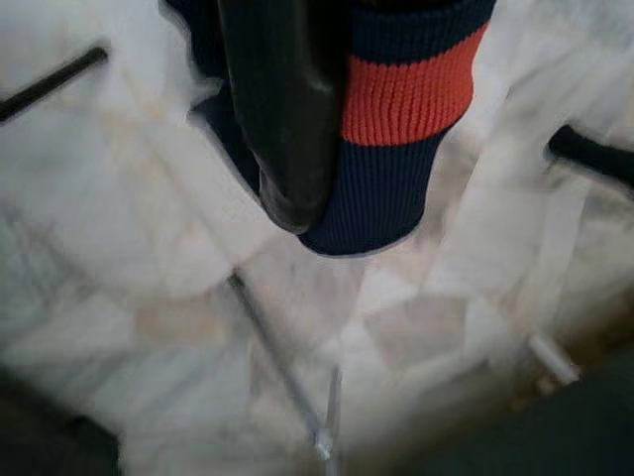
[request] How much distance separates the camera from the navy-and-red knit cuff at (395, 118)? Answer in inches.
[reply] 2.5
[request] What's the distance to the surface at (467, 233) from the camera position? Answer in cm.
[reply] 90.2
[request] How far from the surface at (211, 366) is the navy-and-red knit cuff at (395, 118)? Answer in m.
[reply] 0.941
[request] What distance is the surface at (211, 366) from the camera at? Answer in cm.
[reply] 91.5
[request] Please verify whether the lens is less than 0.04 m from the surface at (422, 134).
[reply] no
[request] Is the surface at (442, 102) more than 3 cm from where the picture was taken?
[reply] yes
